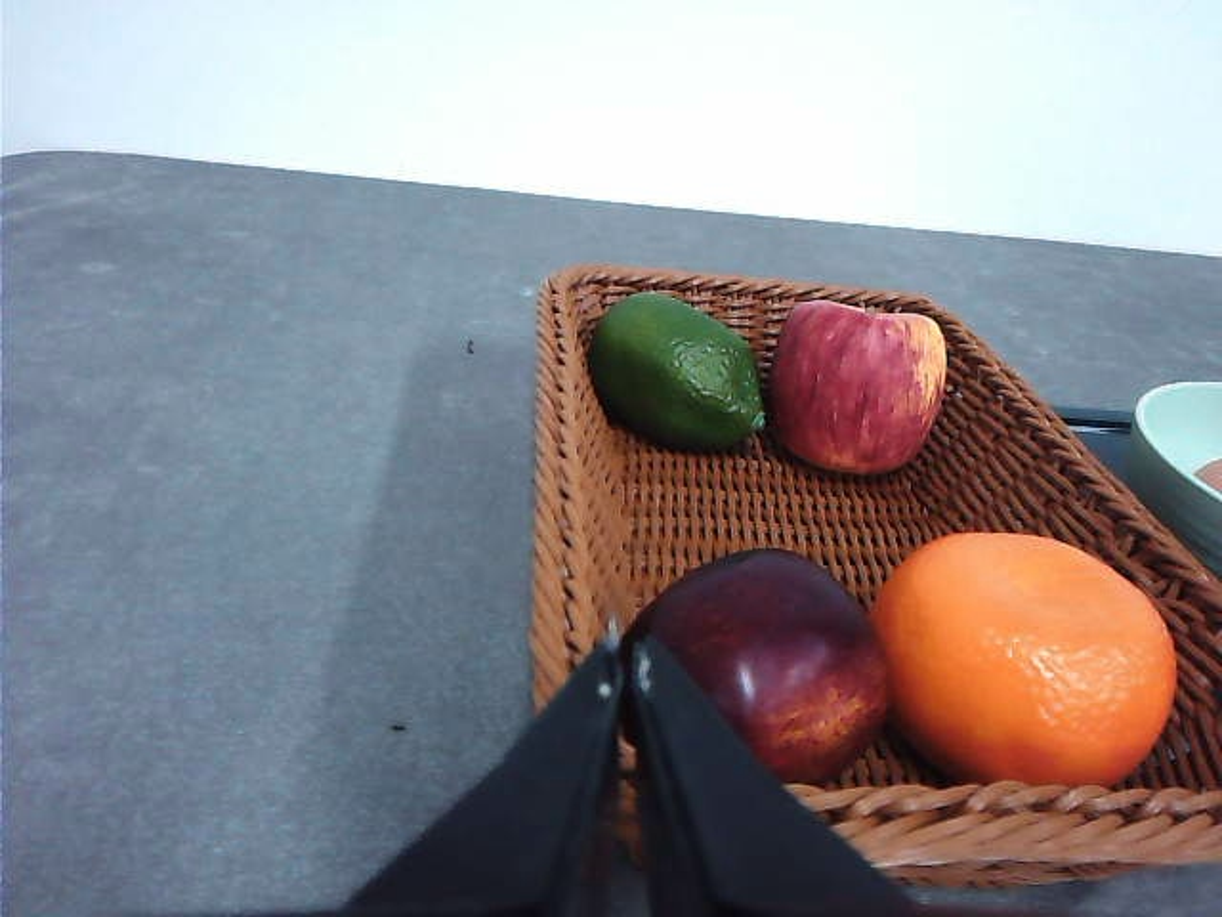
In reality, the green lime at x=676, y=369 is 2.3 inches wide.
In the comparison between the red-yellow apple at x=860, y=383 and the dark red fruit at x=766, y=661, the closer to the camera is the dark red fruit.
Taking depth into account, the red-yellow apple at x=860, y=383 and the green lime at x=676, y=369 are 2.8 inches apart.
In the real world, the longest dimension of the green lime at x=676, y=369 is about 3.2 inches.
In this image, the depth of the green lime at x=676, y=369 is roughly 13.7 inches.
